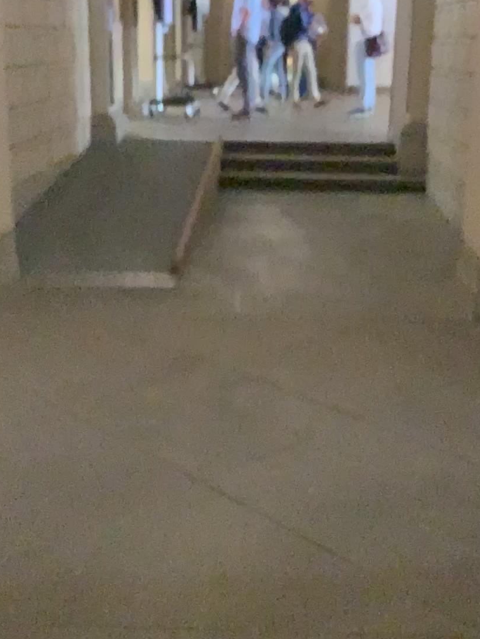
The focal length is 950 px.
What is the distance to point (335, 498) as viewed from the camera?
10.2 ft

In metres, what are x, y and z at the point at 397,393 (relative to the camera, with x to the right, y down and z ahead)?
(0.66, 0.31, 4.01)

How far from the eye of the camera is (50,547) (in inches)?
111

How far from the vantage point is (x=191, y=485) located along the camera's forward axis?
320 centimetres

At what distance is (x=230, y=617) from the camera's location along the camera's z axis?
8.18ft

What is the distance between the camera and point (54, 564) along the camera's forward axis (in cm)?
272

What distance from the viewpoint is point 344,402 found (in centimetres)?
392

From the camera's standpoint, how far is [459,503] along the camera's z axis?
10.1 feet

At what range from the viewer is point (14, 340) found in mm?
4594

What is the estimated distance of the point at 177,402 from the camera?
3903mm
